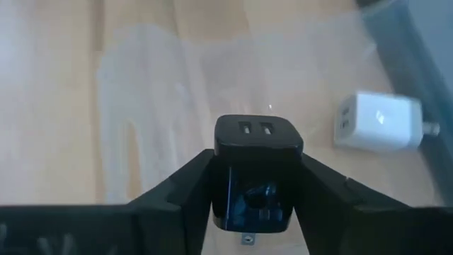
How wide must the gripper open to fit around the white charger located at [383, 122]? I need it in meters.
0.039 meters
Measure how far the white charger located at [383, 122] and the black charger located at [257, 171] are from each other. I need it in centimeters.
10.1 centimeters
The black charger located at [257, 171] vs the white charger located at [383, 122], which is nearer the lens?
the black charger
